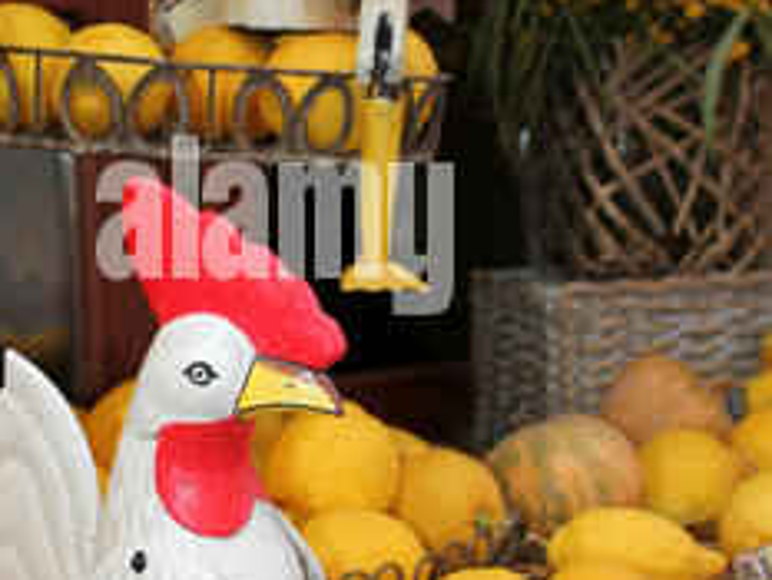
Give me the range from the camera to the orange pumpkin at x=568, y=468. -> 1170 mm
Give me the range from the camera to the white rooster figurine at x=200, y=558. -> 860 mm
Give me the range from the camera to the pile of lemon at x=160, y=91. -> 984 mm
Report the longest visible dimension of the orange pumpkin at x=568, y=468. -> 77 mm
